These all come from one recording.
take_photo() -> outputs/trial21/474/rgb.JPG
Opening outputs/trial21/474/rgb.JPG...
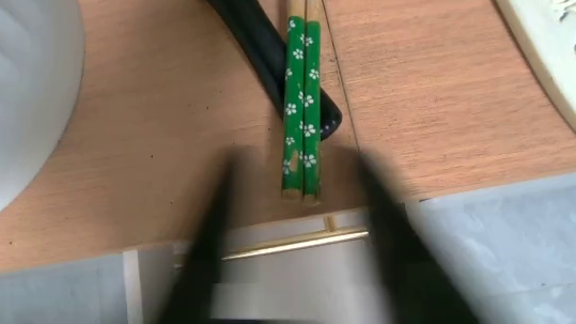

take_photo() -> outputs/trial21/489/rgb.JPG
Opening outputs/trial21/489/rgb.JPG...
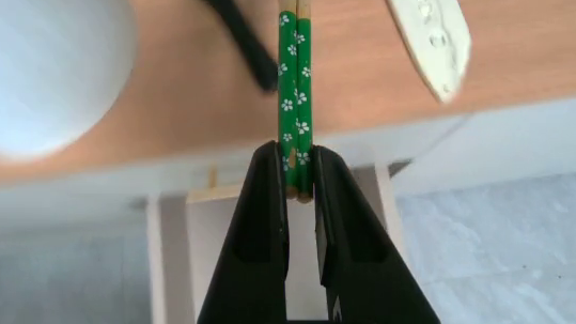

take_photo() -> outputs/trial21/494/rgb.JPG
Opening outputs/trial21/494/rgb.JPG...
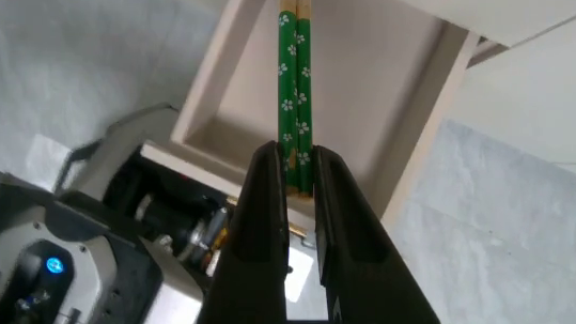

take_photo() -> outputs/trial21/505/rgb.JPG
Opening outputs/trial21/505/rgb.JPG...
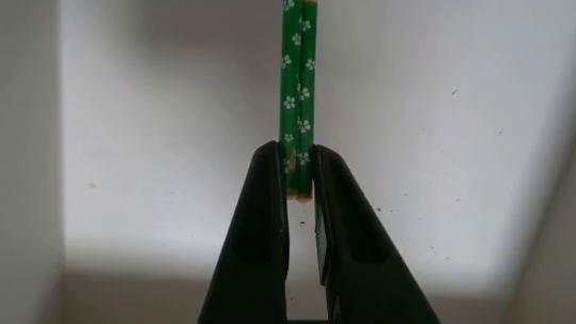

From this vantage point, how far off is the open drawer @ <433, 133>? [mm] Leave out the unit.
215
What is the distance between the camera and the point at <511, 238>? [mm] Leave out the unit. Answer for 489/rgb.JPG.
1002
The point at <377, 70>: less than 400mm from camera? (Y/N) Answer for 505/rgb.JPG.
Y
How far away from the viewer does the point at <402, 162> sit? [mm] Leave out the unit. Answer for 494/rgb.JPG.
546
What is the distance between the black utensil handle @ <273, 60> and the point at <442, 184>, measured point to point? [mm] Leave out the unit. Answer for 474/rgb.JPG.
95
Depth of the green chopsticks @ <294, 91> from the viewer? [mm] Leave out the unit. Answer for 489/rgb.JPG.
152
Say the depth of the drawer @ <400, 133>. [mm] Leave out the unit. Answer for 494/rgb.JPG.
627
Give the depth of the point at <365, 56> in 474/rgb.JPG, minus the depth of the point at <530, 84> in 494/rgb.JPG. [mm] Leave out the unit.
-361
